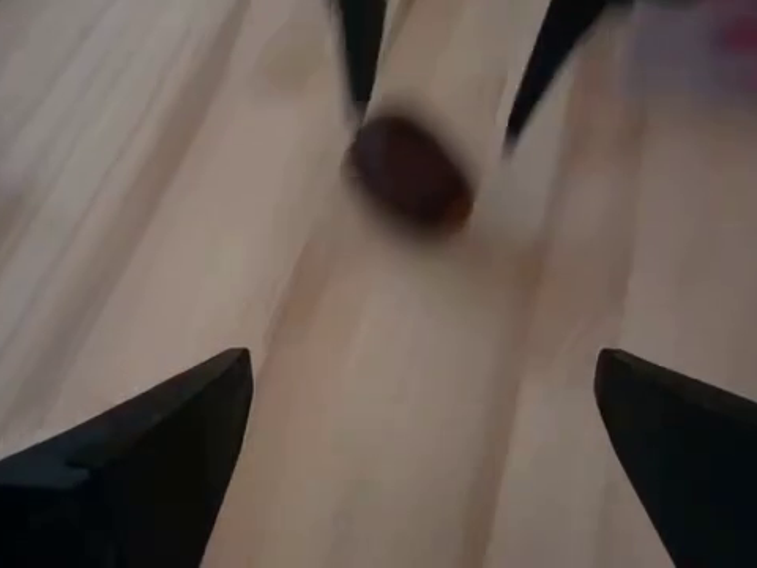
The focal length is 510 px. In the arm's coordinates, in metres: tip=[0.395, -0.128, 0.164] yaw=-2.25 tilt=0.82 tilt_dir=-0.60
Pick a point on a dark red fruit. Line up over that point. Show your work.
Dark red fruit: pixel (410, 179)
Spot straight below the gripper: (434, 477)
Offset right in the image ≈ -0.007 m
Offset up in the image ≈ 0.152 m
Image right, in the arm's axes = (cos(yaw), sin(yaw)) = (cos(-2.25), sin(-2.25)) = (-0.628, -0.778)
Image up, in the arm's axes = (-sin(yaw), cos(yaw)) = (0.778, -0.628)
Move = offset right × image right + offset up × image up = -0.007 × (-0.628, -0.778) + 0.152 × (0.778, -0.628) = (0.123, -0.090) m
Goal = tip + move = (0.395, -0.128) + (0.123, -0.090) = (0.518, -0.218) m
Distance to move = √(0.123² + (-0.090)²) = 0.152 m
Lined up to begin with (within 0.02 m)? 0.152 ≥ 0.02, so no
